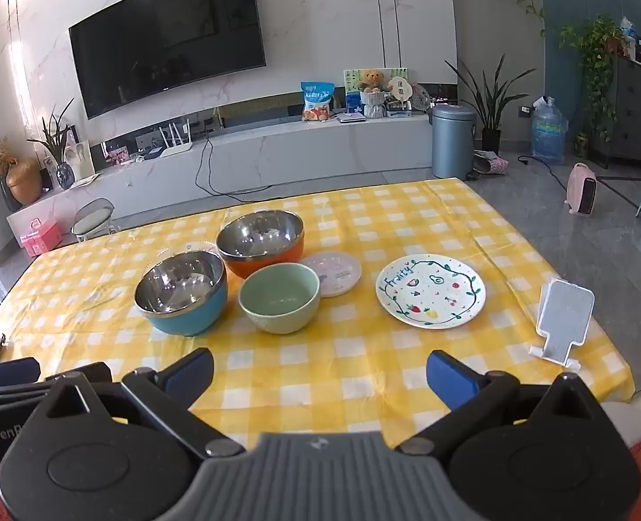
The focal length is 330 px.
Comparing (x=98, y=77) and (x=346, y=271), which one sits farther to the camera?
(x=98, y=77)

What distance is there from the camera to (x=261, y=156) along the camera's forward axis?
168.9 centimetres

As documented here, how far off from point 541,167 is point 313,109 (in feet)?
4.84

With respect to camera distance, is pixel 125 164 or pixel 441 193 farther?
pixel 125 164

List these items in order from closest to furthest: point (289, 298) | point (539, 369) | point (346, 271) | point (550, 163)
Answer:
point (539, 369)
point (289, 298)
point (346, 271)
point (550, 163)

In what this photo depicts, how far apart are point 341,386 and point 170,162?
1.72 metres

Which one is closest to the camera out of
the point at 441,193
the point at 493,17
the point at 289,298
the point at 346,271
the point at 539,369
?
the point at 539,369

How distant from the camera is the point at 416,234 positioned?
52.0 centimetres

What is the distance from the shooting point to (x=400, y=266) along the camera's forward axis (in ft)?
1.44

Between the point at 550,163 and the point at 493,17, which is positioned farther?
the point at 550,163

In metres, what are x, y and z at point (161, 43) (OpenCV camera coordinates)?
(-0.876, -1.210, 1.385)

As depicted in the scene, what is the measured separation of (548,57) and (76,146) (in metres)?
3.23

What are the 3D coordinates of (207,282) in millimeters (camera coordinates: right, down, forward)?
(-144, 28, 404)

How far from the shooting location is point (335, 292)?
420mm

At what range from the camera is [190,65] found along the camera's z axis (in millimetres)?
1492

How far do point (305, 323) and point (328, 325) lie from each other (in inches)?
1.20

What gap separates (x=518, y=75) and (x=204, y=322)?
2332 millimetres

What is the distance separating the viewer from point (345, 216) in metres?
0.59

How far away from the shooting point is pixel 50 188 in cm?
178.8

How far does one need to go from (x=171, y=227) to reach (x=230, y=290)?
0.29 m

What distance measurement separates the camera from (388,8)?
1443 mm

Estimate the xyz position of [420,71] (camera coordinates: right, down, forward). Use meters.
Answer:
(0.587, -1.123, 1.670)

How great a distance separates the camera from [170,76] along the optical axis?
1510 mm
